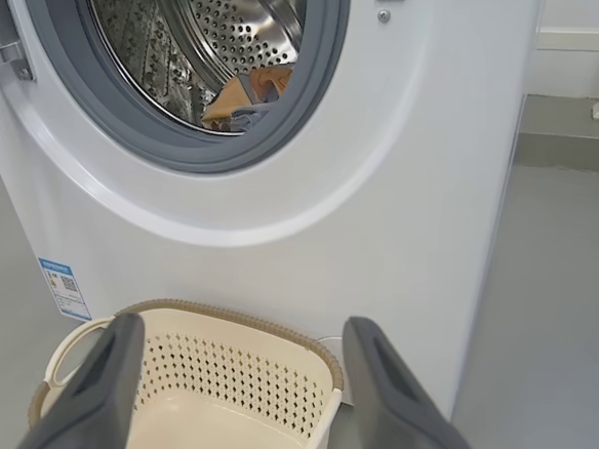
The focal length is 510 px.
For this image, determine the depth of the spot at pixel (288, 54). Answer: 72.5 centimeters
Is the spot at pixel (304, 418) in excess of 30 centimeters from the lens? Answer: yes
How much is the distance from the spot at pixel (517, 370) to the spot at pixel (304, 418)? Answer: 26.9 centimeters
Out of the spot at pixel (33, 353) and the spot at pixel (384, 26), which one is the farther away? Answer: the spot at pixel (33, 353)
